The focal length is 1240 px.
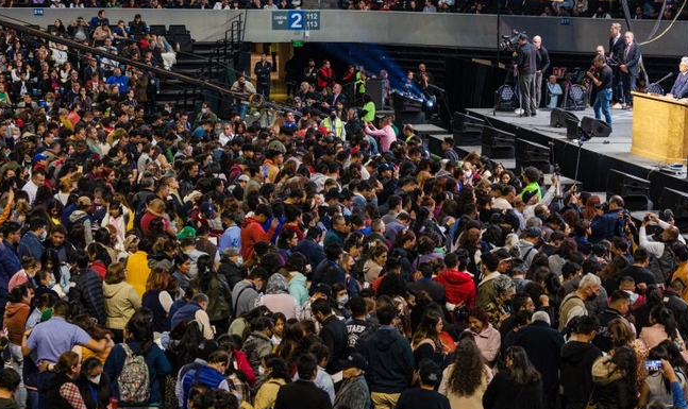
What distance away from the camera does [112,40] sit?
998 inches

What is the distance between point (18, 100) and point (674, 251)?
48.0 feet

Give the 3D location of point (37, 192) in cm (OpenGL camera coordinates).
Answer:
(-315, 12, -1283)

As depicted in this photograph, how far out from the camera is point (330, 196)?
12.7 m

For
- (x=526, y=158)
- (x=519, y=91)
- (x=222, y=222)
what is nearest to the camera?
(x=222, y=222)

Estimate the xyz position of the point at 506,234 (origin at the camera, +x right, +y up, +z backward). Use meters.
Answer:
(1.58, -0.29, -11.99)

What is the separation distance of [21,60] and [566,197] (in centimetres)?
1167

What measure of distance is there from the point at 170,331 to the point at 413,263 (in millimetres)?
2723

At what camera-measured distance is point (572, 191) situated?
14.6 metres

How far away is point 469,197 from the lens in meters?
12.7

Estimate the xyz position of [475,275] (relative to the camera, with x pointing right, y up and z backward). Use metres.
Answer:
(1.19, -0.64, -11.09)

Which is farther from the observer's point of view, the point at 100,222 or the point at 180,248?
the point at 100,222

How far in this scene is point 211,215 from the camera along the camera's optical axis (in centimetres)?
1215

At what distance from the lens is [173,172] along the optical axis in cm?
1460

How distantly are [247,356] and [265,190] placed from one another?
481cm

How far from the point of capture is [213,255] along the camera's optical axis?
439 inches

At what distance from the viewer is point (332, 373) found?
881 centimetres

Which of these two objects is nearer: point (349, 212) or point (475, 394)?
point (475, 394)

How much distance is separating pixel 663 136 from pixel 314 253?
852 cm

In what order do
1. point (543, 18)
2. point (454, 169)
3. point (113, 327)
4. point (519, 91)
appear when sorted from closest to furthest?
point (113, 327), point (454, 169), point (519, 91), point (543, 18)

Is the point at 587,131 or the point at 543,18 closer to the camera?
the point at 587,131

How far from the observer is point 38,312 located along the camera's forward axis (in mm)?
9473

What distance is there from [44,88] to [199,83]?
742 cm
